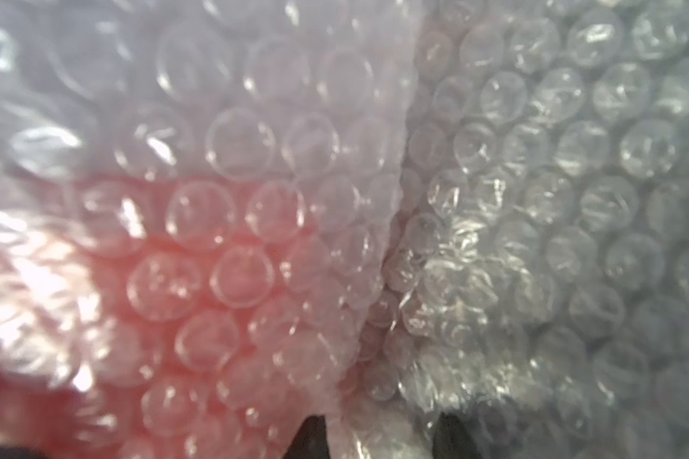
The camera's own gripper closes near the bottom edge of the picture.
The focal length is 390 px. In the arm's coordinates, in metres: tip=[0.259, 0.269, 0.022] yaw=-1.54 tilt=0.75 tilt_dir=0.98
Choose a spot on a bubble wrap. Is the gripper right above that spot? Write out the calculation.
Bubble wrap: pixel (652, 297)
Going straight down, the gripper lands at: (400, 425)
Error right in the image ≈ 0.053 m
Error up in the image ≈ 0.038 m
Image right, in the arm's axes = (cos(yaw), sin(yaw)) = (cos(-1.54), sin(-1.54)) = (0.031, -1.000)
Image up, in the arm's axes = (-sin(yaw), cos(yaw)) = (1.000, 0.031)
Move = error right * image right + error up * image up = 0.053 * (0.031, -1.000) + 0.038 * (1.000, 0.031) = (0.040, -0.052) m
Target = tip + move = (0.259, 0.269) + (0.040, -0.052) = (0.299, 0.217) m
Length of the move = sqrt(0.040^2 + (-0.052)^2) = 0.066 m
Lined up (within 0.02 m)? 0.066 >= 0.02, so no
